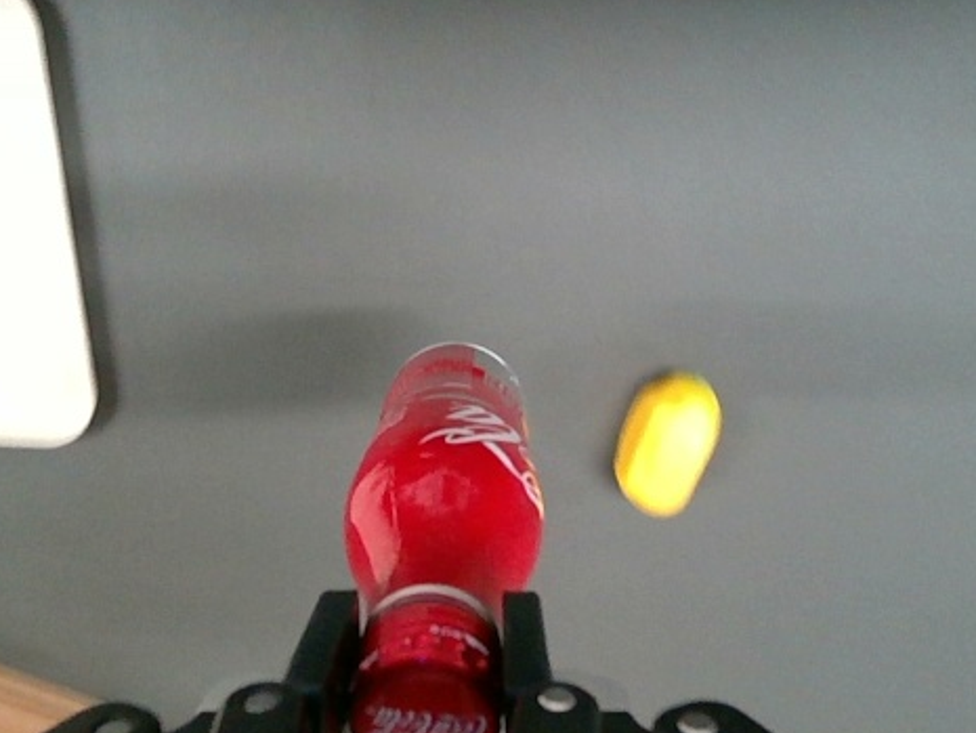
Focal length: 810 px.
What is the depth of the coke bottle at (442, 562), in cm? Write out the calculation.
Actual size ≈ 4.3 cm
Edge pixels: (349, 562), (534, 562)
Size in pixels = 534 - 349 = 185 px
Depth = focal length · actual size / size in pixels = 810 · 4.3 / 185 = 18.8 cm
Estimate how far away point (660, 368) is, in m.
0.475
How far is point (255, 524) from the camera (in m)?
0.516
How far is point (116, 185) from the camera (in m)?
0.438
